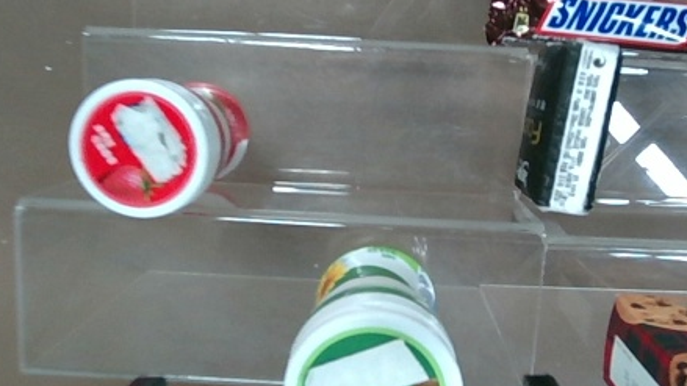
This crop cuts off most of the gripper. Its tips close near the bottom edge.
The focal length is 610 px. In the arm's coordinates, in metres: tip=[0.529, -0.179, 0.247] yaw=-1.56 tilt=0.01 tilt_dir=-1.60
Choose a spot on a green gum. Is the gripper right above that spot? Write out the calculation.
Green gum: pixel (374, 380)
Going straight down, the gripper lands at: (353, 341)
Error right in the image: about 0.006 m
Error up in the image: about -0.012 m
Image right, in the arm's axes = (cos(yaw), sin(yaw)) = (cos(-1.56), sin(-1.56)) = (0.011, -1.000)
Image up, in the arm's axes = (-sin(yaw), cos(yaw)) = (1.000, 0.011)
Move = error right * image right + error up * image up = 0.006 * (0.011, -1.000) + (-0.012) * (1.000, 0.011) = (-0.012, -0.006) m
New position = tip + move = (0.529, -0.179) + (-0.012, -0.006) = (0.517, -0.185) m
Distance to move = sqrt((-0.012)^2 + (-0.006)^2) = 0.013 m
Lined up (within 0.02 m)? 0.013 < 0.02, so yes
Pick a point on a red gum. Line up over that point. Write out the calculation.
Red gum: pixel (144, 146)
Going straight down, the gripper lands at: (353, 341)
Error right in the image: about -0.082 m
Error up in the image: about 0.056 m
Image right, in the arm's axes = (cos(yaw), sin(yaw)) = (cos(-1.56), sin(-1.56)) = (0.011, -1.000)
Image up, in the arm's axes = (-sin(yaw), cos(yaw)) = (1.000, 0.011)
Move = error right * image right + error up * image up = -0.082 * (0.011, -1.000) + 0.056 * (1.000, 0.011) = (0.055, 0.083) m
New position = tip + move = (0.529, -0.179) + (0.055, 0.083) = (0.584, -0.096) m
Distance to move = sqrt(0.055^2 + 0.083^2) = 0.100 m
Lined up before the move (within 0.02 m)? 0.100 >= 0.02, so no
